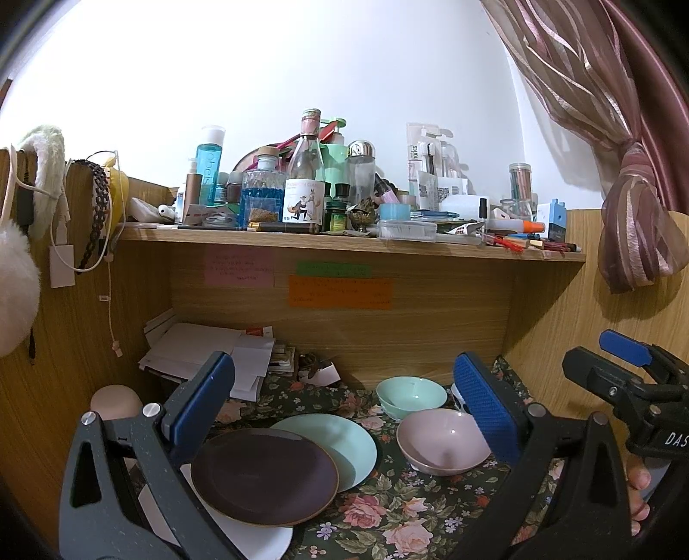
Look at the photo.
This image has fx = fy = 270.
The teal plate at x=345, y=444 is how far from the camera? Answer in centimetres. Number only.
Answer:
37.8
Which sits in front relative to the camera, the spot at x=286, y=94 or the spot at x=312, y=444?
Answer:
spot at x=312, y=444
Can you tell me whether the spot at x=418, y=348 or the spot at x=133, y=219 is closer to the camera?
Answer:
spot at x=133, y=219
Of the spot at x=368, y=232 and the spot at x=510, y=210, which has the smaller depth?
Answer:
spot at x=368, y=232
